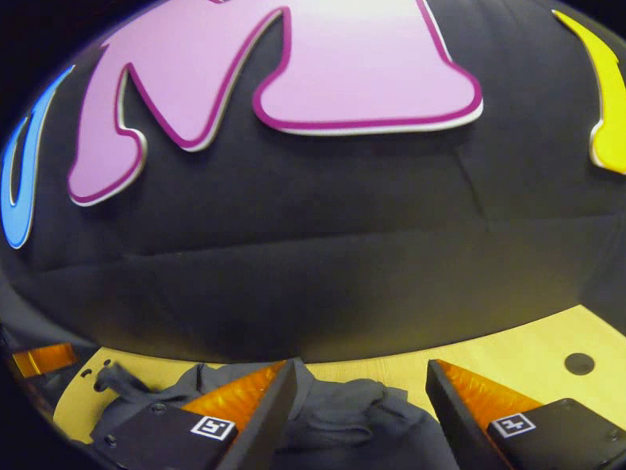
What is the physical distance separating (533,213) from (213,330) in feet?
1.293

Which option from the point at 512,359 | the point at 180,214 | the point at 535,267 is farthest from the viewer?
the point at 512,359

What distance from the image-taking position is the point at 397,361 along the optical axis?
0.314 metres

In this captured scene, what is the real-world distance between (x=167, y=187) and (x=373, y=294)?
0.714 ft

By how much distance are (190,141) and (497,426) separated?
0.237 meters

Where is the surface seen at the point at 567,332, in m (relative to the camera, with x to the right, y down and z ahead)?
(0.418, 0.178, 0.231)

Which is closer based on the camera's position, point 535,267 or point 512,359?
point 535,267

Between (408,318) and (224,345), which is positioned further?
(224,345)

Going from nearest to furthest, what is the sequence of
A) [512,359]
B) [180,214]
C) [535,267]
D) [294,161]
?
[294,161] → [180,214] → [535,267] → [512,359]

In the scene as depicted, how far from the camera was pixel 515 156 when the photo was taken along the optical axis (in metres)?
0.151

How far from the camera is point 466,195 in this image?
0.175 metres

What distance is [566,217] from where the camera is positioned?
0.174m

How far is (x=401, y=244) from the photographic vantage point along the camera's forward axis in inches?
8.05

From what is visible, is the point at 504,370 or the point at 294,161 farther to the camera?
the point at 504,370

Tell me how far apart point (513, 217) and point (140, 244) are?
356 mm

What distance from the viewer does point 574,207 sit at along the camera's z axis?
0.166 m

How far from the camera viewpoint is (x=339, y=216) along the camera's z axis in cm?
19.1

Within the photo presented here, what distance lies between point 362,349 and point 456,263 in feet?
0.625

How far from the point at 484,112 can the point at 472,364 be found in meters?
0.355

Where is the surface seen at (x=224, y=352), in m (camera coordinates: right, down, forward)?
(-0.137, 0.187, 0.321)

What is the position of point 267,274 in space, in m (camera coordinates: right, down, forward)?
(-0.042, 0.039, 0.225)

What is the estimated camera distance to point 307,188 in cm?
17.9

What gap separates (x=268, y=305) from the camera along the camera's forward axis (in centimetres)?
25.1
